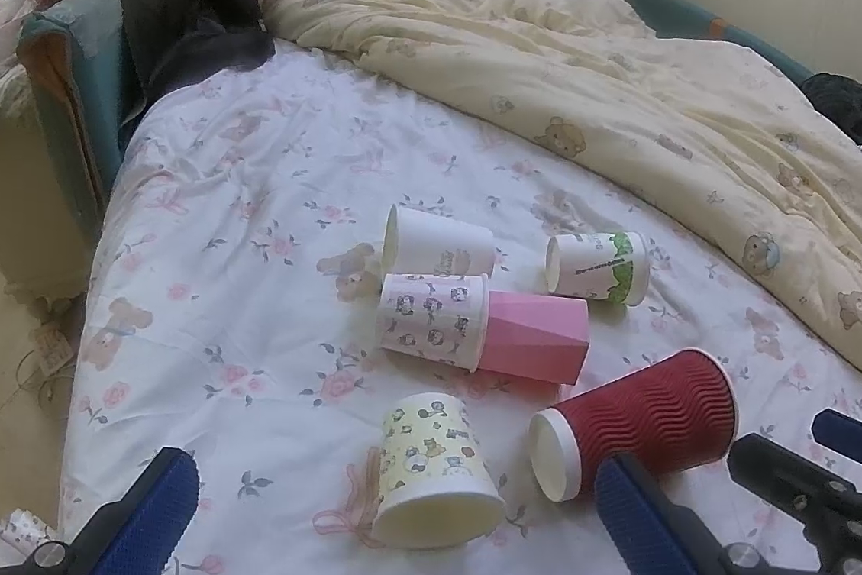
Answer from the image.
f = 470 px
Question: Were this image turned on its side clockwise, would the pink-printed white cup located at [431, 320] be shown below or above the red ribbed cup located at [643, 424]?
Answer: above

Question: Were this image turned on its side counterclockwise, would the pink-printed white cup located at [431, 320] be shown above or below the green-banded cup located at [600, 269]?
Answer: below

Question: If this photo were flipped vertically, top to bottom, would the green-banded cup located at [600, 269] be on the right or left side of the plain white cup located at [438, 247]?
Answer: right

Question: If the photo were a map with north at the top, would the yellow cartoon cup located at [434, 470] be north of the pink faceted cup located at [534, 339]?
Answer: no

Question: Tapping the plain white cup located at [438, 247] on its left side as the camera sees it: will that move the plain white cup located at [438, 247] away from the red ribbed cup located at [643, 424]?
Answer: no

